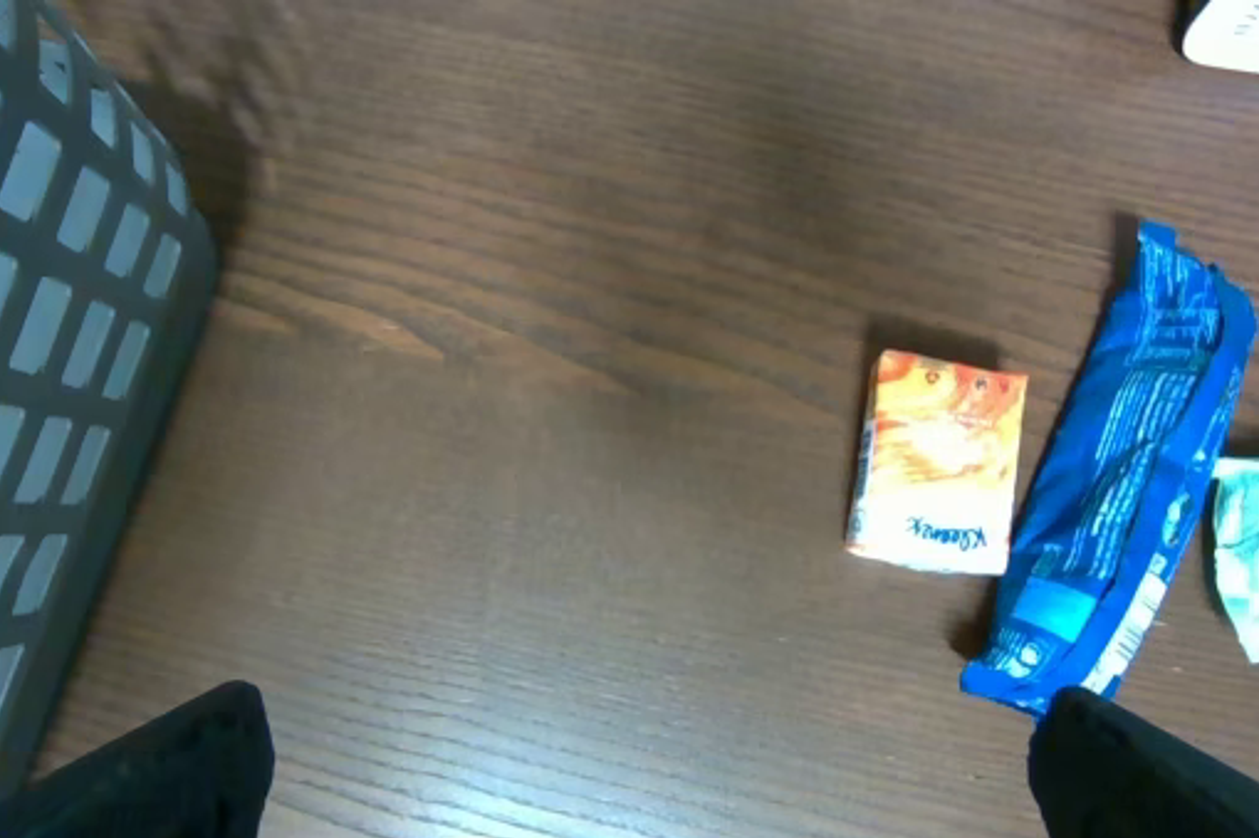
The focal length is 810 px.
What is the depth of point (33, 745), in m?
0.296
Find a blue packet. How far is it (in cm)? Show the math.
Location: (1116, 495)
Edge pixels: (1027, 711), (1213, 267)
Apparent size = √((1213 − 1027)² + (711 − 267)²) = 481 px
Actual size ≈ 17.9 cm
Depth = focal length × actual size ÷ apparent size = 810 × 17.9 ÷ 481 = 30.1 cm
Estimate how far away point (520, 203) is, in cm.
33.4
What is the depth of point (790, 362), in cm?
32.3
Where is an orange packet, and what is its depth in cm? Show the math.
Location: (941, 441)
Edge pixels: (924, 569), (955, 364)
Apparent size = √((955 − 924)² + (569 − 364)²) = 207 px
Actual size ≈ 7.5 cm
Depth = focal length × actual size ÷ apparent size = 810 × 7.5 ÷ 207 = 29.3 cm
